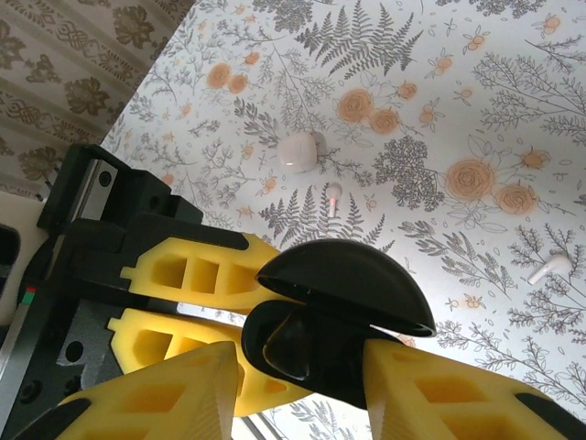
Numbering the items starting from the image's left edge, which gets number 1, the lid or the earbud @ (560, 265)?
A. the earbud
B. the lid
B
Placing cropped thumbnails of the lid and the earbud @ (560, 265) side by side in their original left-to-right order, which would be at the left end, the lid or the earbud @ (560, 265)?
A. the lid
B. the earbud
A
If a radar at the camera scanned the scene, which of the earbud @ (560, 265) or the lid would give the shorter echo delay?
A. the lid
B. the earbud
A
If pixel size alone were used to judge real size, would that method overestimate or underestimate the earbud @ (560, 265) relative to the lid?
A. underestimate
B. overestimate
A
